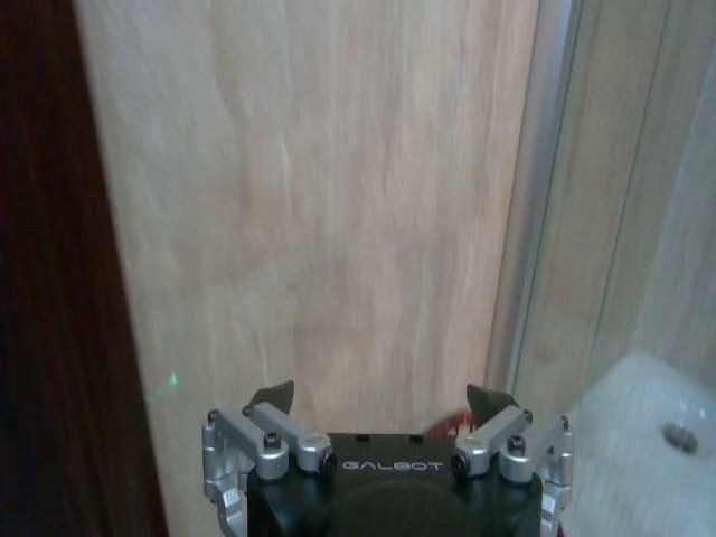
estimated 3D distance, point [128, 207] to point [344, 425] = 279 millimeters.
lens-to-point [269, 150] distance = 294 millimeters.
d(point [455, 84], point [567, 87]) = 169 millimeters.
